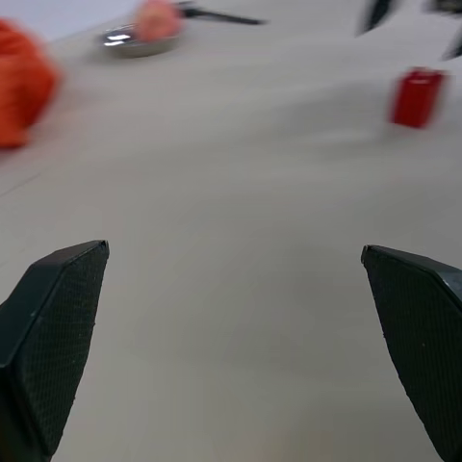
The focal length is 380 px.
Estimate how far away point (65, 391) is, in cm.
7.1
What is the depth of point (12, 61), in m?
0.387
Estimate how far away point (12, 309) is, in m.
0.064
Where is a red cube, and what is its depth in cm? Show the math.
Position in the image: (418, 95)
Edges: (410, 126), (425, 68)
Apparent size = √((425 − 410)² + (126 − 68)²) = 60 px
Real size ≈ 4.7 cm
Depth = focal length × real size / apparent size = 380 × 4.7 / 60 = 29.8 cm
